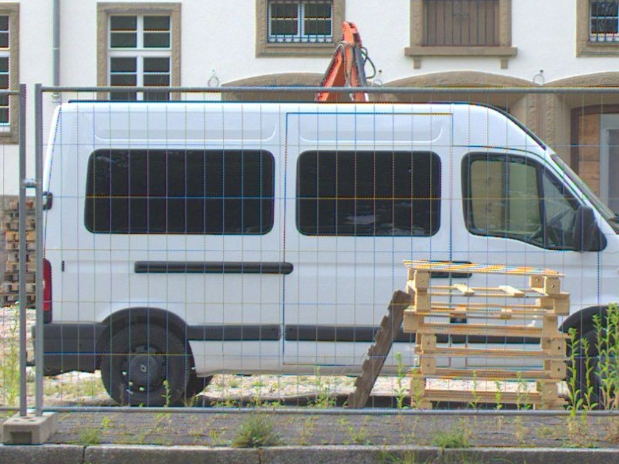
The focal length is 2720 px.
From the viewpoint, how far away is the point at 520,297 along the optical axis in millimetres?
20734

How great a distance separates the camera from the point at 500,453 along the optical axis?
15099 millimetres

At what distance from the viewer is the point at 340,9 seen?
162ft

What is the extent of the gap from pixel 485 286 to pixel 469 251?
0.30 metres

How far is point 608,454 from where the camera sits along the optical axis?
15035 millimetres

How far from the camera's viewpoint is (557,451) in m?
15.1

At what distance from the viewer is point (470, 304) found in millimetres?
20743

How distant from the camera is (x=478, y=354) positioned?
721 inches

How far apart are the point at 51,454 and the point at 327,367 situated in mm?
5979

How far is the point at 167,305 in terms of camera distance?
827 inches

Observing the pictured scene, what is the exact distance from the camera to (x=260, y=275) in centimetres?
2091

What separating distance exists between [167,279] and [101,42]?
95.3 ft

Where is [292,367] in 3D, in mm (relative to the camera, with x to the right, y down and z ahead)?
(-132, 1040, 20949)

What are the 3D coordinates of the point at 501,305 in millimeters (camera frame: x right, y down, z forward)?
(1471, 561, 20773)

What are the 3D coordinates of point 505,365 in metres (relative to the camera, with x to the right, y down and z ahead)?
(1.49, 1.01, 20.76)
